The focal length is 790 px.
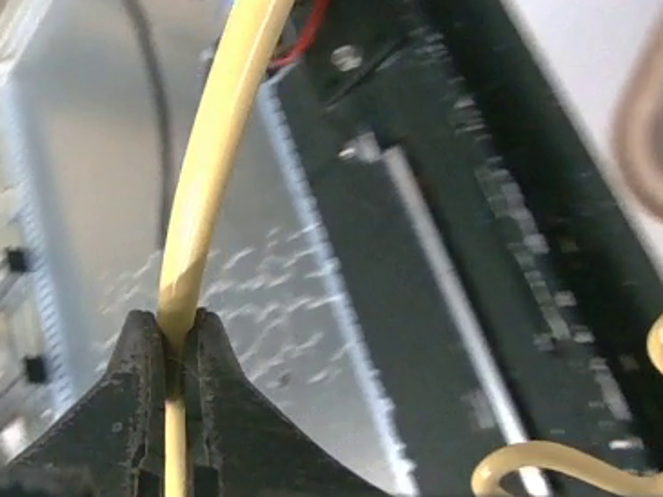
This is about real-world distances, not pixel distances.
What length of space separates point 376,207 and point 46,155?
0.453 meters

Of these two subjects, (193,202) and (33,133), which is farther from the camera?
(33,133)

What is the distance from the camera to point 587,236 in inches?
15.04

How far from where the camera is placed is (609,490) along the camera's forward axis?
1.109 feet

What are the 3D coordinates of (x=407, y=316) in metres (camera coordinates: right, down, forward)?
(0.038, 0.036, 0.434)

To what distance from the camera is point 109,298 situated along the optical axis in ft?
2.169

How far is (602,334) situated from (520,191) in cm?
7.7

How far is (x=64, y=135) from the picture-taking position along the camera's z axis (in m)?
0.738

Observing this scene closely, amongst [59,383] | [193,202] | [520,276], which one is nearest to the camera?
[193,202]

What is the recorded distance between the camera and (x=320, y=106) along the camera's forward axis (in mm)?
484

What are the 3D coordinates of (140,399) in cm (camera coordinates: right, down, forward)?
(-2.4, 1.9, 9.5)

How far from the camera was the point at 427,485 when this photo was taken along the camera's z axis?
41.9 centimetres

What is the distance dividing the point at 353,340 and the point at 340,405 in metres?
0.040

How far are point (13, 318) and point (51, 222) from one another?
0.112m

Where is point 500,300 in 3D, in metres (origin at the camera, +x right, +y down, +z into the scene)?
(0.078, 0.025, 0.398)

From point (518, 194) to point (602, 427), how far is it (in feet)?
0.365

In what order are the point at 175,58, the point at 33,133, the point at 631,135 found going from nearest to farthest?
the point at 631,135, the point at 175,58, the point at 33,133

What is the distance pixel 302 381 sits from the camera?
19.09 inches

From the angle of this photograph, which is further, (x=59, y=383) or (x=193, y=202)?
(x=59, y=383)

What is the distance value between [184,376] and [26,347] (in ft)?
2.325

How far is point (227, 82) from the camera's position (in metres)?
0.111

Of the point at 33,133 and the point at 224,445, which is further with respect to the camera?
the point at 33,133

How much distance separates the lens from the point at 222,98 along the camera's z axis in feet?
0.366
